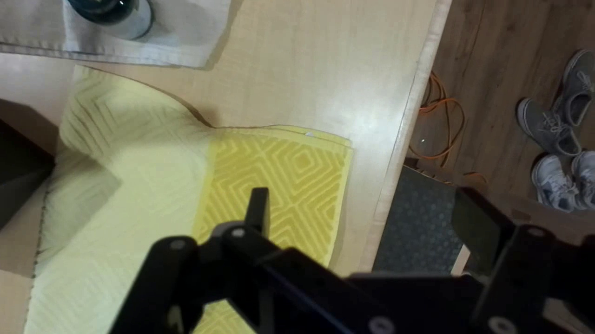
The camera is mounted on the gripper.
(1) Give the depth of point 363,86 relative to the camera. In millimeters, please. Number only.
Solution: 413
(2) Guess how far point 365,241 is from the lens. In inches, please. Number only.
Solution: 18.1
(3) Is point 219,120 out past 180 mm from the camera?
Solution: Yes
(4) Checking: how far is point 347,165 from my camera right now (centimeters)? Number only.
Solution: 42.3
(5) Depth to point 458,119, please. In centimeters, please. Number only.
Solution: 128.4
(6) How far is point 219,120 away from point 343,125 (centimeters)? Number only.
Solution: 14.9
